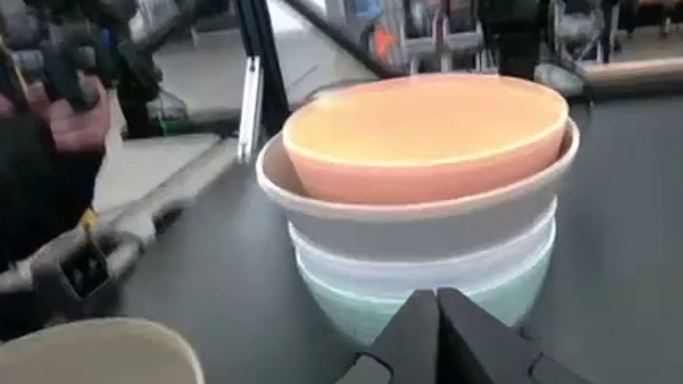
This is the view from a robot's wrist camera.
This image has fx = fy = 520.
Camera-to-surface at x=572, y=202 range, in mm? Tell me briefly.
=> Roughly 430 millimeters from the viewpoint.
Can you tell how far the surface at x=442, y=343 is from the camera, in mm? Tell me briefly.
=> Somewhere near 83 millimeters.
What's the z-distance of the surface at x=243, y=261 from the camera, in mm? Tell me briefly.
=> The surface at x=243, y=261 sits about 450 millimeters away.
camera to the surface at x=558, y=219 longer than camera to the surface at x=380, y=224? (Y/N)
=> Y
